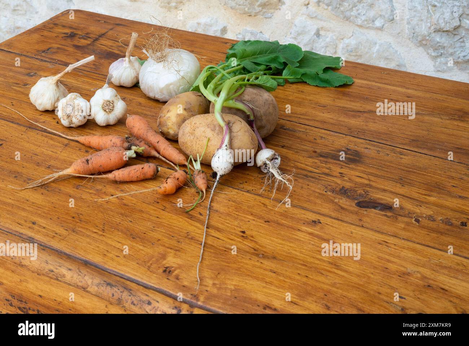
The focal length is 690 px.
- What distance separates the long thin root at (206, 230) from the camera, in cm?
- Looking through the camera, the long thin root at (206, 230) is about 80.6 cm away.
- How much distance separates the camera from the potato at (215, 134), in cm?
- From the viewpoint of this photo, the potato at (215, 134) is 87.0 cm away.
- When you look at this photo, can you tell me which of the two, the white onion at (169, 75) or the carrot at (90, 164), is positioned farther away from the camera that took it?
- Measured from the camera, the farther of the white onion at (169, 75) and the carrot at (90, 164) is the white onion.
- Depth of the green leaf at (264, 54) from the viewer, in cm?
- The estimated depth of the green leaf at (264, 54) from the camera is 107.3 cm.
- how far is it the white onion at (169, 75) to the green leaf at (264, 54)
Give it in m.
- The estimated distance from the green leaf at (264, 54) to the white onion at (169, 75) is 0.163 m.
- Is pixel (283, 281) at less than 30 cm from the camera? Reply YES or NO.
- NO
